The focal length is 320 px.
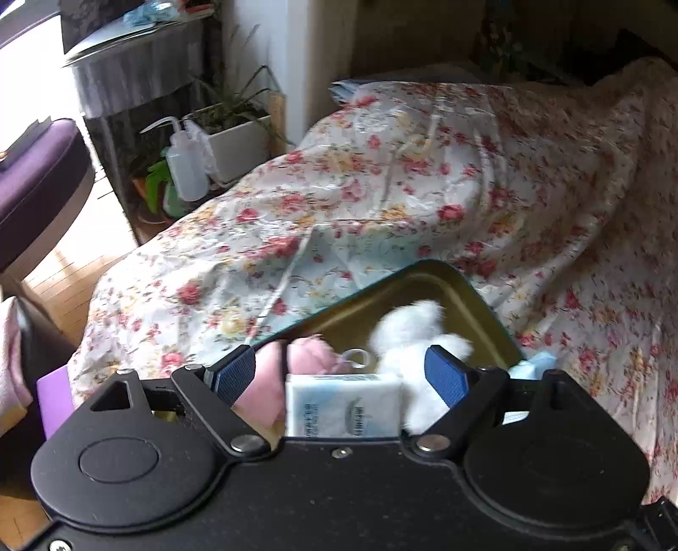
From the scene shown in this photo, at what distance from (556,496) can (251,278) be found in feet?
0.938

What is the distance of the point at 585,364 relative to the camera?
0.265m

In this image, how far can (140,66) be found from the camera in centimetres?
40.8

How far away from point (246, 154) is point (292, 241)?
288 millimetres

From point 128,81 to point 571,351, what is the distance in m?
0.813

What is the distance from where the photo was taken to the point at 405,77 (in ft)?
1.338

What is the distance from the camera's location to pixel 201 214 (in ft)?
1.180

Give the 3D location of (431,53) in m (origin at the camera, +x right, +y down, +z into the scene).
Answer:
(0.155, -0.388, 0.435)

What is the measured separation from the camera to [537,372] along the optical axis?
195 mm

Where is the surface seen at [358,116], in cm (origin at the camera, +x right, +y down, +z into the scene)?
(1.8, -17.6, 31.8)

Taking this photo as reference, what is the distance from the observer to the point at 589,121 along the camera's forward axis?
0.445 meters

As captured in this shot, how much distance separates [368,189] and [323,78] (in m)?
0.181

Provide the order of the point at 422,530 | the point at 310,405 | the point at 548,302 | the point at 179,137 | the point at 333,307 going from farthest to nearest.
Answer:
the point at 179,137, the point at 548,302, the point at 333,307, the point at 310,405, the point at 422,530

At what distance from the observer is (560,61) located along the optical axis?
0.688 metres

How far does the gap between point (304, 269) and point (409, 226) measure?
110 mm

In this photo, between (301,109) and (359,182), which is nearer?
(359,182)

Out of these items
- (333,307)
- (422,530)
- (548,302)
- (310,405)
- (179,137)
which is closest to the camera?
(422,530)

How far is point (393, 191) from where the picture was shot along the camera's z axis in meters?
0.323

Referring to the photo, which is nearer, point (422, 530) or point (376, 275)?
point (422, 530)

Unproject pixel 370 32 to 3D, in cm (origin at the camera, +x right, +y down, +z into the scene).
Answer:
(4.0, -34.1, 34.5)

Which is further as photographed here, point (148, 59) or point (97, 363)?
point (148, 59)

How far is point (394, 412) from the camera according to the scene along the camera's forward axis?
0.629 ft

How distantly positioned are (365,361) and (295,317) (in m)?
0.084
